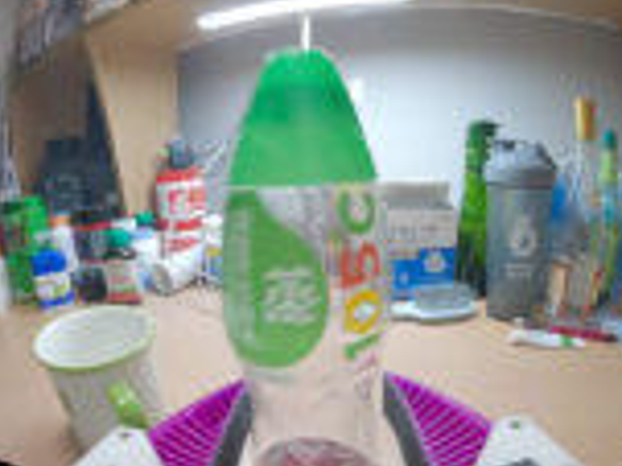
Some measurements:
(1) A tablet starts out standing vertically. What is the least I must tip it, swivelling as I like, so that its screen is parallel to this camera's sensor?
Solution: Approx. 12 degrees.
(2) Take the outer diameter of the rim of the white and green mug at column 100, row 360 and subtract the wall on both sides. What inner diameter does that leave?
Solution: Approx. 95 mm.
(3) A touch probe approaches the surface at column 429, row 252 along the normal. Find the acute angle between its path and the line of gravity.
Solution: Approx. 89 degrees.
